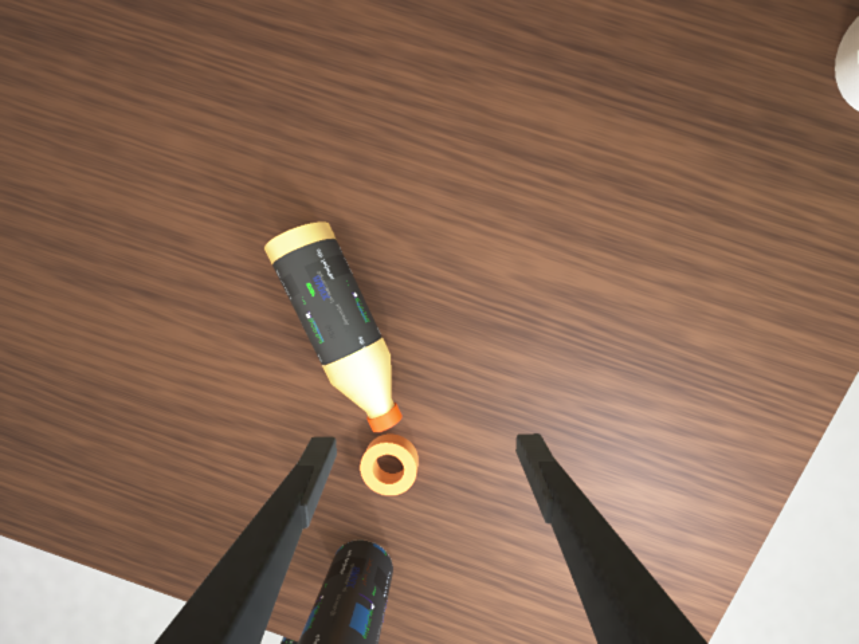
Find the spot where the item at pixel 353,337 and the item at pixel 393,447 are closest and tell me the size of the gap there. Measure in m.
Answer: 0.02 metres
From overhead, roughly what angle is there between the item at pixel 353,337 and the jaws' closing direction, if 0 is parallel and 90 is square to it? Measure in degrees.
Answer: 66°
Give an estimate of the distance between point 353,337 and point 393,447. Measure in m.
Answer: 0.12 metres
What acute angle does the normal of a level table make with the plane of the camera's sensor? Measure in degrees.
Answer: 80°
